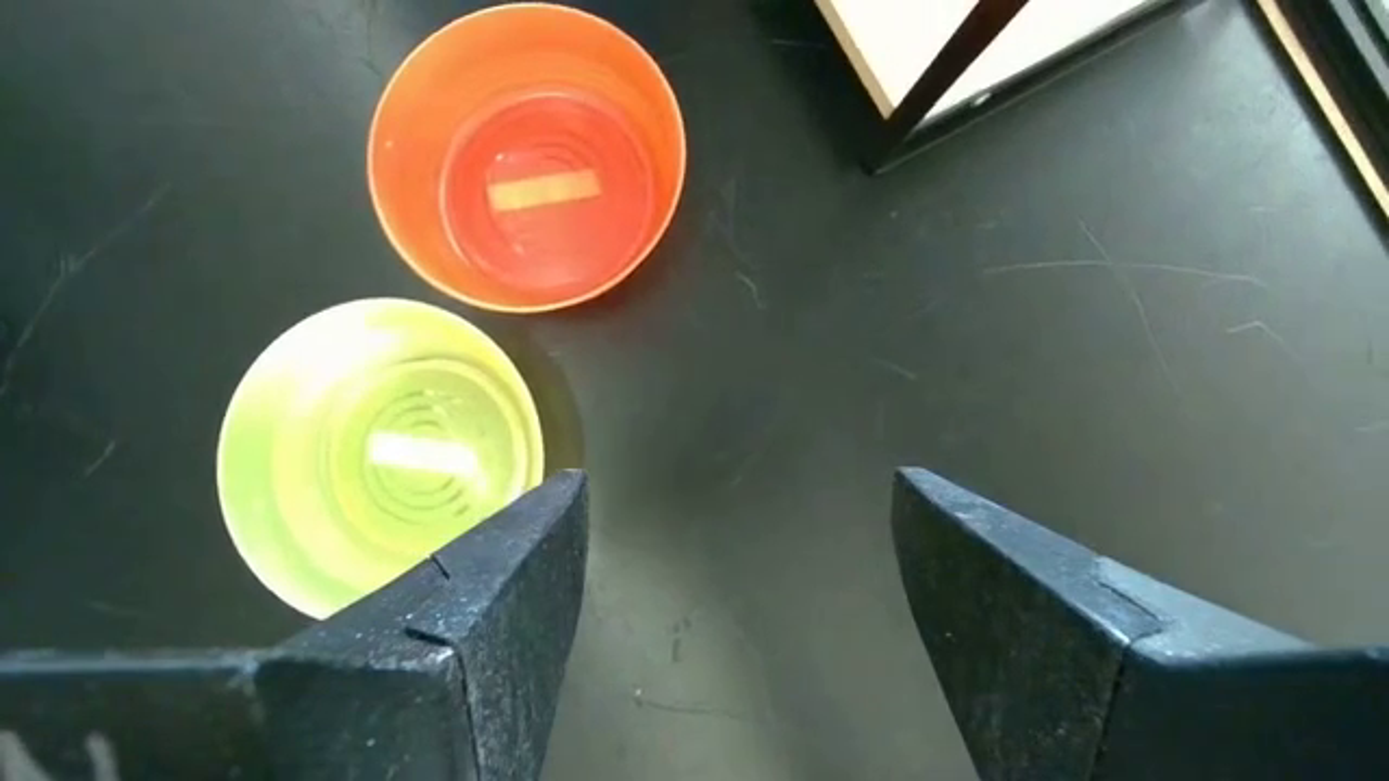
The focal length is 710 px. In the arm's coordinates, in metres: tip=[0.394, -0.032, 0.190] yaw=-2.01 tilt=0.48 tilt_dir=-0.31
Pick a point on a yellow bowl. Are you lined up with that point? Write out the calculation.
Yellow bowl: at (385, 452)
Going straight down, the gripper lands at: (744, 487)
Gap right in the picture ~ -0.149 m
Gap up in the picture ~ 0.014 m
Picture right, in the arm's axes = (cos(yaw), sin(yaw)) = (cos(-2.01), sin(-2.01)) = (-0.425, -0.905)
Picture up, in the arm's axes = (-sin(yaw), cos(yaw)) = (0.905, -0.425)
Move = gap right * picture right + gap up * picture up = -0.149 * (-0.425, -0.905) + 0.014 * (0.905, -0.425) = (0.076, 0.129) m
Goal = tip + move = (0.394, -0.032) + (0.076, 0.129) = (0.470, 0.097) m
Distance to move = sqrt(0.076**2 + 0.129**2) = 0.150 m
Lined up (within 0.02 m)? 0.150 >= 0.02, so no
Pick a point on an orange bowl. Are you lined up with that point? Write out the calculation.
Orange bowl: at (528, 159)
Going straight down, the gripper lands at: (744, 487)
Gap right in the picture ~ -0.092 m
Gap up in the picture ~ 0.139 m
Picture right, in the arm's axes = (cos(yaw), sin(yaw)) = (cos(-2.01), sin(-2.01)) = (-0.425, -0.905)
Picture up, in the arm's axes = (-sin(yaw), cos(yaw)) = (0.905, -0.425)
Move = gap right * picture right + gap up * picture up = -0.092 * (-0.425, -0.905) + 0.139 * (0.905, -0.425) = (0.165, 0.024) m
Goal = tip + move = (0.394, -0.032) + (0.165, 0.024) = (0.559, -0.008) m
Distance to move = sqrt(0.165**2 + 0.024**2) = 0.167 m
Lined up (within 0.02 m)? 0.167 >= 0.02, so no
